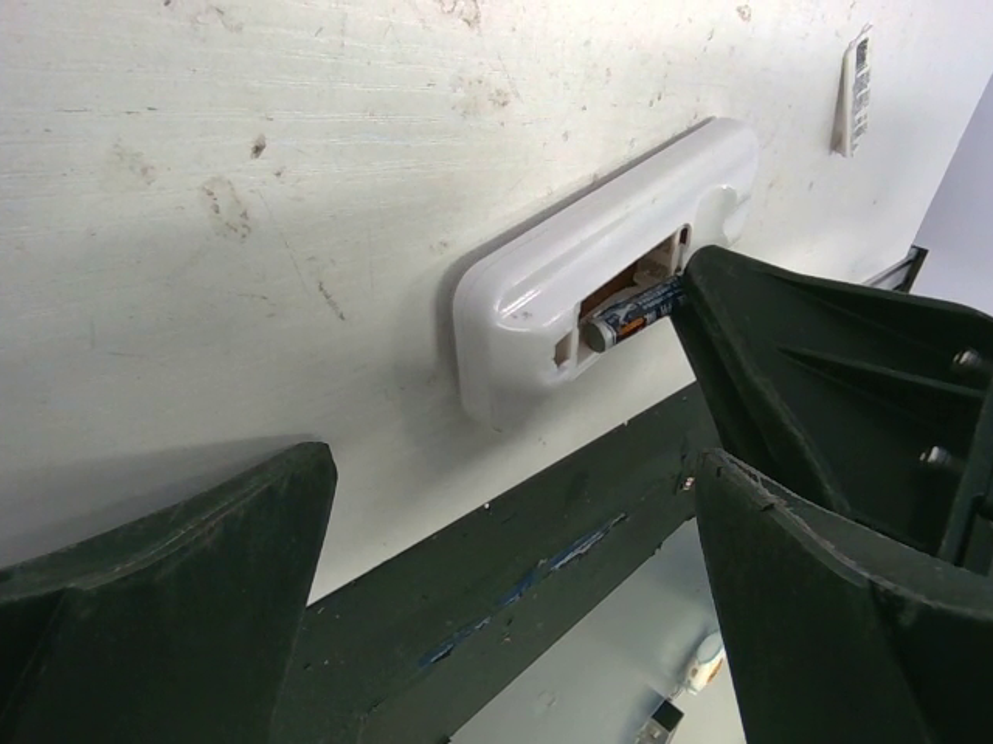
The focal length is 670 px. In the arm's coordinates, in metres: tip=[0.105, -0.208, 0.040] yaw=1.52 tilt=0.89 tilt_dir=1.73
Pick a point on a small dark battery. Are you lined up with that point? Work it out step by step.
Small dark battery: pixel (613, 324)
Where the gripper would land if lowered vertically: (407, 389)
Error right in the image ≈ 0.051 m
Error up in the image ≈ 0.003 m
Image right, in the arm's axes = (cos(yaw), sin(yaw)) = (cos(1.52), sin(1.52)) = (0.051, 0.999)
Image up, in the arm's axes = (-sin(yaw), cos(yaw)) = (-0.999, 0.051)
Move = error right * image right + error up * image up = 0.051 * (0.051, 0.999) + 0.003 * (-0.999, 0.051) = (0.000, 0.051) m
Target = tip + move = (0.105, -0.208) + (0.000, 0.051) = (0.105, -0.157) m
Length of the move = sqrt(0.000^2 + 0.051^2) = 0.051 m
Lined up (within 0.02 m)? 0.051 >= 0.02, so no
